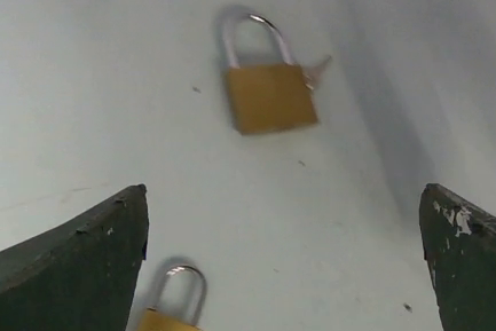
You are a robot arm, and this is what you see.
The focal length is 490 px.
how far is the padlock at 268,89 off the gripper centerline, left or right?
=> The left/right gap between the gripper fingers and the padlock at 268,89 measures 1.2 cm left.
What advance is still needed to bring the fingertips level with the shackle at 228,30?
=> Along the gripper's pointing direction, the shackle at 228,30 lies ahead of the fingertips by 22.9 cm.
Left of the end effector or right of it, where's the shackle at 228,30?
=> The shackle at 228,30 is positioned to the gripper's left.
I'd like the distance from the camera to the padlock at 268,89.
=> The padlock at 268,89 lies at roughly 36.6 cm from the camera.
